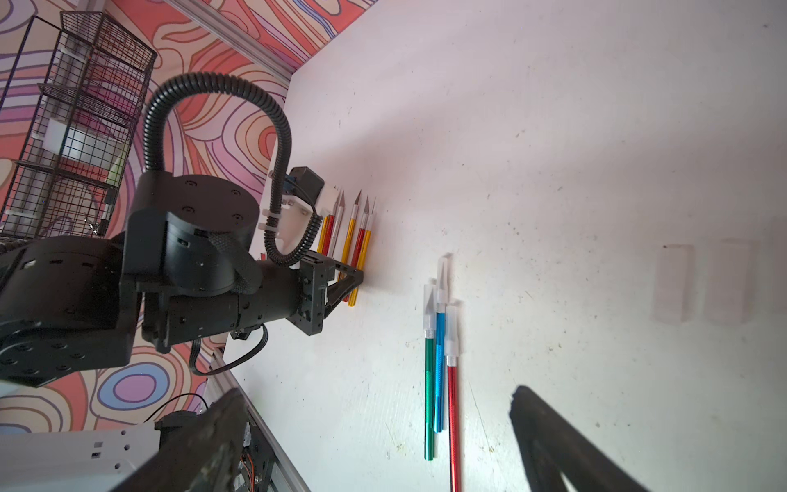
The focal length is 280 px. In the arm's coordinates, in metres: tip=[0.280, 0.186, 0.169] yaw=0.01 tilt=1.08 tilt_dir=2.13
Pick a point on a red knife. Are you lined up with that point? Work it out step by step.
Red knife: pixel (453, 418)
Where the gripper would land if lowered vertically: (531, 385)
Error right in the picture ≈ -0.065 m
Error up in the picture ≈ -0.026 m
Picture right, in the arm's axes = (cos(yaw), sin(yaw)) = (cos(0.01), sin(0.01)) = (1.000, 0.010)
Picture up, in the arm's axes = (-sin(yaw), cos(yaw)) = (-0.010, 1.000)
Move = error right · picture right + error up · picture up = -0.065 · (1.000, 0.010) + (-0.026) · (-0.010, 1.000) = (-0.065, -0.027) m
Target = tip + move = (0.280, 0.186) + (-0.065, -0.027) = (0.215, 0.159) m
Distance to move = √((-0.065)² + (-0.027)²) = 0.070 m
Lined up (within 0.02 m)? 0.070 ≥ 0.02, so no
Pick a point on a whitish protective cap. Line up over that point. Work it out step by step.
Whitish protective cap: pixel (429, 310)
Where the gripper would land if lowered vertically: (531, 385)
Error right in the picture ≈ -0.079 m
Error up in the picture ≈ 0.059 m
Picture right, in the arm's axes = (cos(yaw), sin(yaw)) = (cos(0.01), sin(0.01)) = (1.000, 0.010)
Picture up, in the arm's axes = (-sin(yaw), cos(yaw)) = (-0.010, 1.000)
Move = error right · picture right + error up · picture up = -0.079 · (1.000, 0.010) + 0.059 · (-0.010, 1.000) = (-0.080, 0.058) m
Target = tip + move = (0.280, 0.186) + (-0.080, 0.058) = (0.200, 0.244) m
Distance to move = √((-0.080)² + 0.058²) = 0.099 m
Lined up before the move (within 0.02 m)? 0.099 ≥ 0.02, so no
